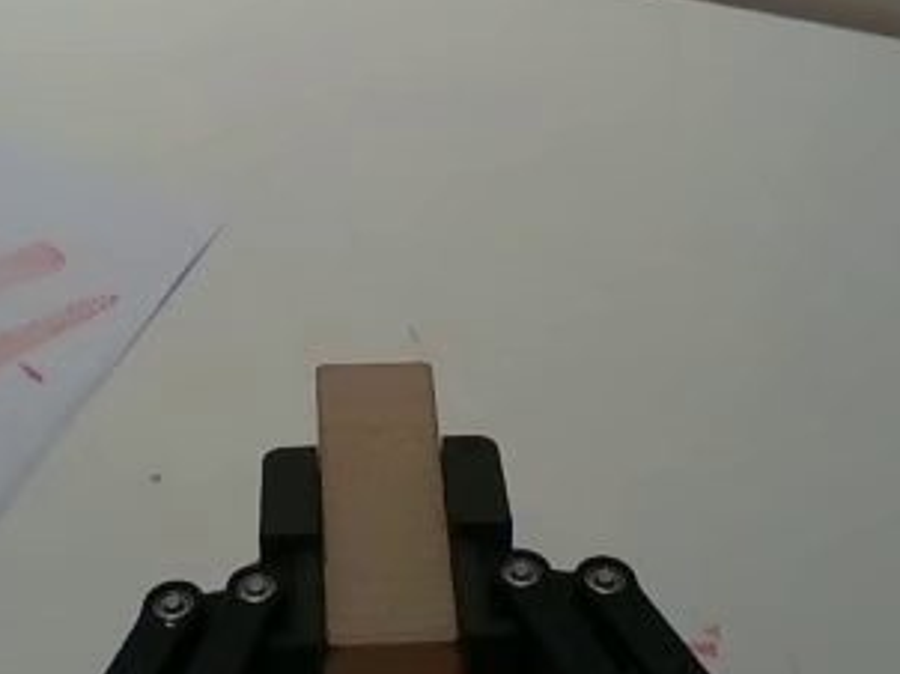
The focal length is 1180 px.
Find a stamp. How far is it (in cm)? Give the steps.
Position in the image: (382, 571)
Edge pixels: (319, 544), (450, 541)
Apparent span = sqrt((450 - 319)^2 + (544 - 541)^2) = 131 px
Actual span: about 1.7 cm
Distance = focal length * actual span / apparent span = 1180 * 1.7 / 131 = 15.3 cm
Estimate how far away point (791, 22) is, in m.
0.350
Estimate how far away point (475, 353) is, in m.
0.264
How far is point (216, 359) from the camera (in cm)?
26.3
